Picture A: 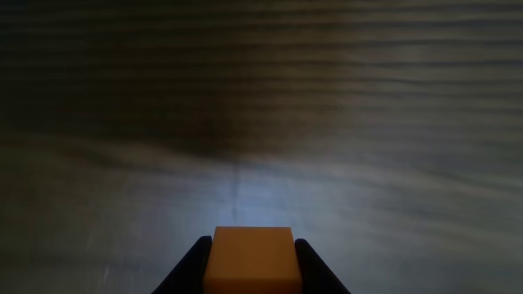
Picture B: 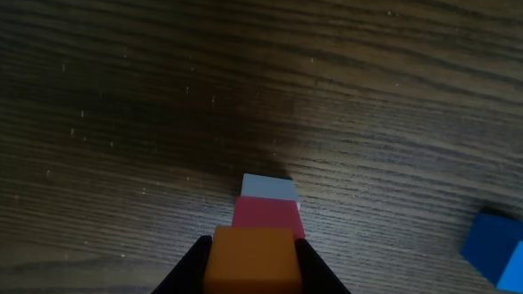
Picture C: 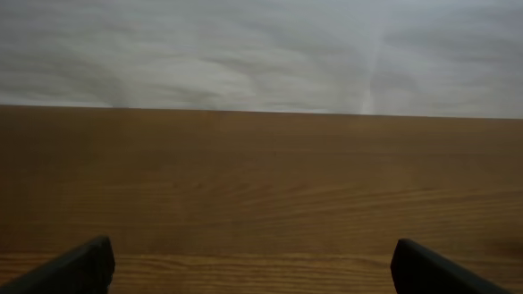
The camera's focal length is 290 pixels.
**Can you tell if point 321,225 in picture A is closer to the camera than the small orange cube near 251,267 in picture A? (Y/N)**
N

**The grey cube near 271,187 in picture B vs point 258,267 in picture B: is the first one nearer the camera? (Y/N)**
N

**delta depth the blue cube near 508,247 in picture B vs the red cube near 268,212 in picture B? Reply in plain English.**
by 2.1 cm

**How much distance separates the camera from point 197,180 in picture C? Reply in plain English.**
The camera is 41.5 cm from point 197,180 in picture C.

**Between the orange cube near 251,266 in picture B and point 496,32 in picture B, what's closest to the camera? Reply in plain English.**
The orange cube near 251,266 in picture B, by the look of it.

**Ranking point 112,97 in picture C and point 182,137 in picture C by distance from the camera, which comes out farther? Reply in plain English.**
Point 112,97 in picture C sits farther back.

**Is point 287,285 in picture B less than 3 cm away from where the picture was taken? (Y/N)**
N

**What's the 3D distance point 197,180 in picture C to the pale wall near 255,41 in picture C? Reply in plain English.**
~31.2 cm

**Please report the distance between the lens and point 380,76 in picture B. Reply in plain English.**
13.7 cm, roughly.

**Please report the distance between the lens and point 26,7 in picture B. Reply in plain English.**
Roughly 12.7 cm from the viewpoint.

